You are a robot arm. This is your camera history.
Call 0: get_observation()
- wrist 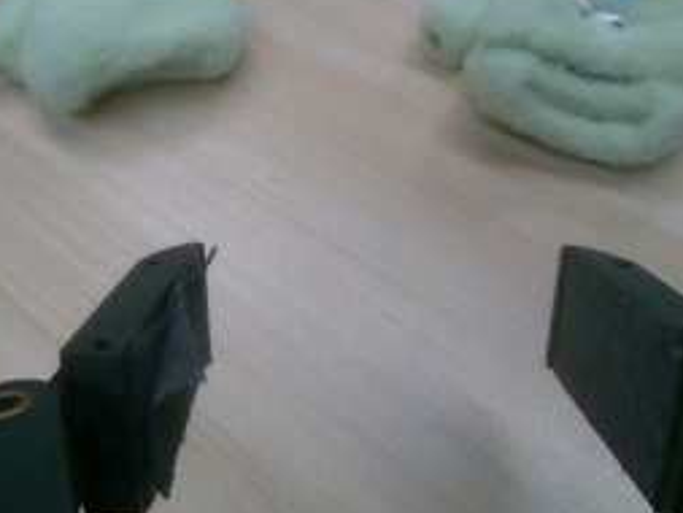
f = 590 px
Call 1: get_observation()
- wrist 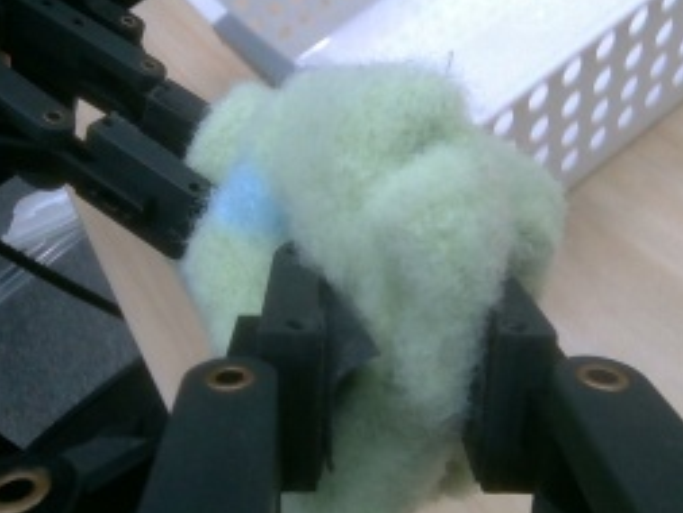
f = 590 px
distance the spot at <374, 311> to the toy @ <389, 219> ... 0.6 in.
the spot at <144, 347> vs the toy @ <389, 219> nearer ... The toy @ <389, 219>.
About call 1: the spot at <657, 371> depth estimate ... 8.0 in.
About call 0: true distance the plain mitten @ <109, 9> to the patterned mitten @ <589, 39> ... 5.5 in.
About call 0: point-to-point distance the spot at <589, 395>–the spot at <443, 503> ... 1.9 in.
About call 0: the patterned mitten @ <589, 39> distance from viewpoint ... 6.1 in.
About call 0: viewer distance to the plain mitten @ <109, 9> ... 6.9 in.
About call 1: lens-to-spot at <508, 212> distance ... 3.4 in.
